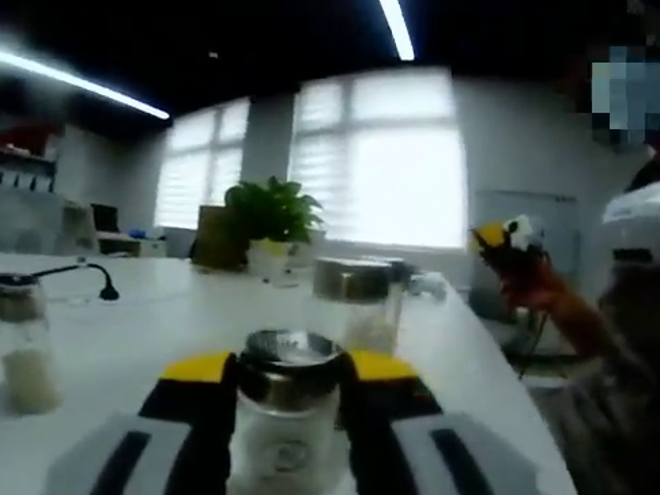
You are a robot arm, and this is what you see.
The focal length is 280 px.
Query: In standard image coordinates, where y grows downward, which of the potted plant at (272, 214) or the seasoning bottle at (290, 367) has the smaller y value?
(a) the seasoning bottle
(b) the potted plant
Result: (b)
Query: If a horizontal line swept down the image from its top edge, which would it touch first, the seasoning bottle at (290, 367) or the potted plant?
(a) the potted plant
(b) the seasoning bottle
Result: (a)
